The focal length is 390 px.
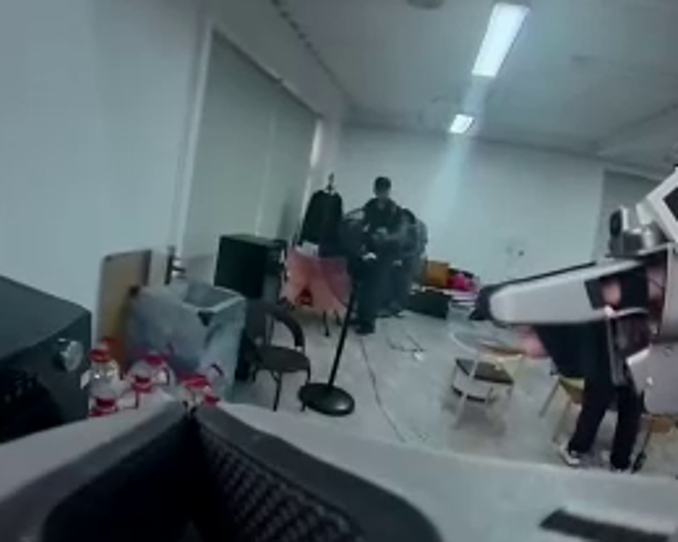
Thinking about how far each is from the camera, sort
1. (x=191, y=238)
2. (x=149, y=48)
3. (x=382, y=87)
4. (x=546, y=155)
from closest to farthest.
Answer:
(x=149, y=48), (x=191, y=238), (x=382, y=87), (x=546, y=155)

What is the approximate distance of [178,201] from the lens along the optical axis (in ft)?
7.382

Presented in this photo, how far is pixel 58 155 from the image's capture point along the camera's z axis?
1.272m

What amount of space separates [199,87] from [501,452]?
322.2cm

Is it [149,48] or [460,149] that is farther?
[460,149]

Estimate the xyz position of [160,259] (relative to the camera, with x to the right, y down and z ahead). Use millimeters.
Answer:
(-994, -51, 2063)

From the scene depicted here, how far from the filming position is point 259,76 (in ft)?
10.961

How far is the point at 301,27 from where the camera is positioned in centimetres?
322.7

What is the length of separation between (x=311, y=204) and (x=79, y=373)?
4.480 metres

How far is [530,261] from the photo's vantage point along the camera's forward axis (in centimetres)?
582.4

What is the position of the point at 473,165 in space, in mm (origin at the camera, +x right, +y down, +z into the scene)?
(1975, -1455, 5772)

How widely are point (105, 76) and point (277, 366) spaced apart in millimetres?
1911

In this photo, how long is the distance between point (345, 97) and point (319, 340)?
3643 millimetres

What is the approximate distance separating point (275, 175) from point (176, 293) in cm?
240.5

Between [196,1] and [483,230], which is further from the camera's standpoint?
[483,230]

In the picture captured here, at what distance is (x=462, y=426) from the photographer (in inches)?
122.58

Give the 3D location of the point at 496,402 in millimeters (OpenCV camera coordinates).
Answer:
(1424, 1156, 3618)

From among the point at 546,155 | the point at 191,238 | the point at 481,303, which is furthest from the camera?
the point at 546,155

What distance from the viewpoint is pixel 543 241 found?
5765 mm

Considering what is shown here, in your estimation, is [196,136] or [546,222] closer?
[196,136]

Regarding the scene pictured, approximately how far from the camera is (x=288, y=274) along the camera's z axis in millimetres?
4240

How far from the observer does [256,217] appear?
3981mm

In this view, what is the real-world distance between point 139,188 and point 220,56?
139.3 cm
